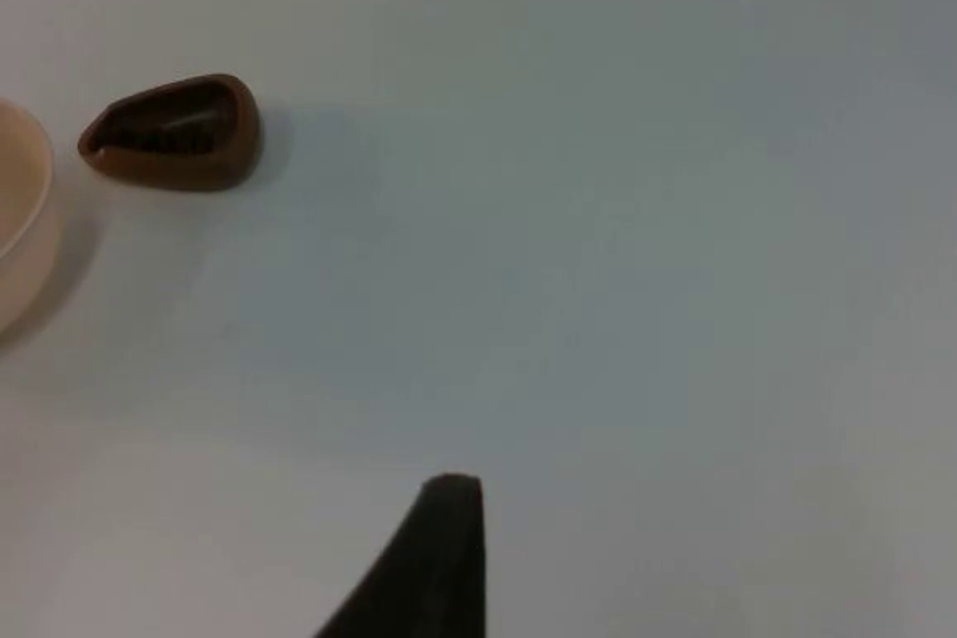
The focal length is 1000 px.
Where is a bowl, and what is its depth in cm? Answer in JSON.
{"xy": [30, 232], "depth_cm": 44.2}
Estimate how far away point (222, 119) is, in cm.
55.9
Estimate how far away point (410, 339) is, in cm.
48.0
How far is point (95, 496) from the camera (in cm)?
43.1
